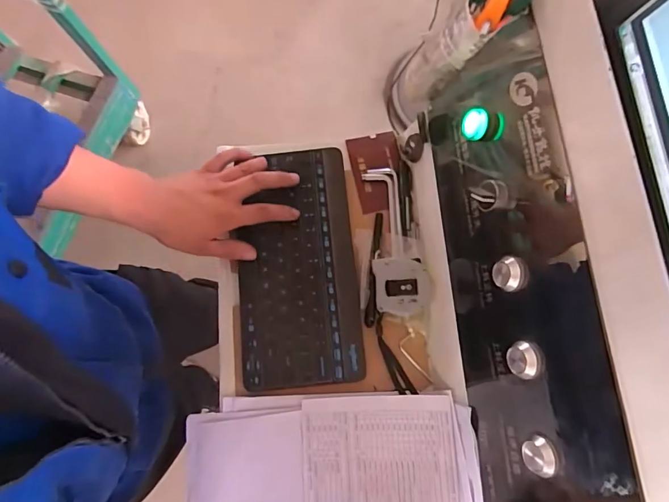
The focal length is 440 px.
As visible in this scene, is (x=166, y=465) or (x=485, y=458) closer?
(x=485, y=458)

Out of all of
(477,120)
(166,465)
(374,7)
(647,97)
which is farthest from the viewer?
(374,7)

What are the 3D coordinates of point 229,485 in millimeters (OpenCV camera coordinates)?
(-113, 251, 465)

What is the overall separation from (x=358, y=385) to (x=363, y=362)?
0.027m

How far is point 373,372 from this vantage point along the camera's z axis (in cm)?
49.8

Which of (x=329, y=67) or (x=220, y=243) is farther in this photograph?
(x=329, y=67)

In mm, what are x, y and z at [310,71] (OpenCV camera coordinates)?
(-100, -760, 1839)

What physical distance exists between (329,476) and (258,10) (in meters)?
1.873

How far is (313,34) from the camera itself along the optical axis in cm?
176.8

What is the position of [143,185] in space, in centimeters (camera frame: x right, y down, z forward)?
(-20.1, -6.9, 45.7)

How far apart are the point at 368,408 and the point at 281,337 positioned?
124mm

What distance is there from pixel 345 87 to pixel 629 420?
1.746 metres

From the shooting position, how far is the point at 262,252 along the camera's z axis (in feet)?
1.675

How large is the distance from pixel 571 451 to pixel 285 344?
0.288 meters

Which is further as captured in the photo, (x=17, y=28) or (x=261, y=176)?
(x=17, y=28)

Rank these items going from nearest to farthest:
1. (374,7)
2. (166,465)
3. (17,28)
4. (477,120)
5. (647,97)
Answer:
(647,97) → (477,120) → (166,465) → (17,28) → (374,7)

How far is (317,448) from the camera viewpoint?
475mm

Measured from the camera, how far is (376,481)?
0.464 metres

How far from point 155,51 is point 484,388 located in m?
2.056

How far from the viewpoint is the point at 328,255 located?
20.30 inches

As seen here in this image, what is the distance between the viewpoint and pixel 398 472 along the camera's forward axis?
1.513 feet

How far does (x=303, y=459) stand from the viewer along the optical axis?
0.473 meters

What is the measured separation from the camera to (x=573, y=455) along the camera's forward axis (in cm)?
31.8
